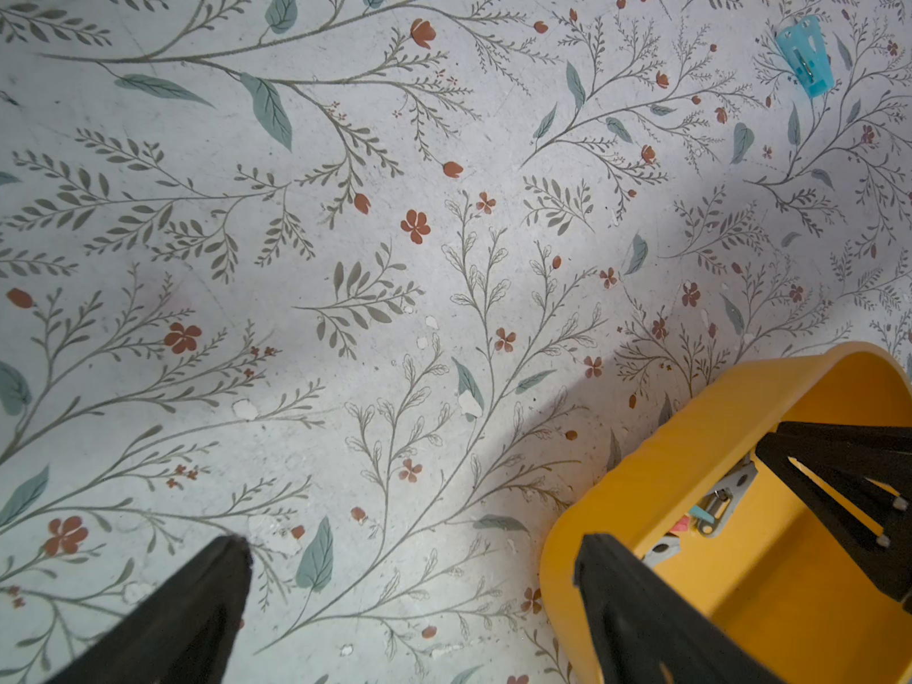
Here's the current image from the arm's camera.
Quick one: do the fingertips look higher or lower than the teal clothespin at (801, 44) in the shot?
Lower.

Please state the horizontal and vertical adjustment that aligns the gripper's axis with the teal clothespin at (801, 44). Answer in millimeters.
Right by 284 millimeters, then up by 144 millimeters.

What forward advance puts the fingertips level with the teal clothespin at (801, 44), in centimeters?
29.5 centimeters.

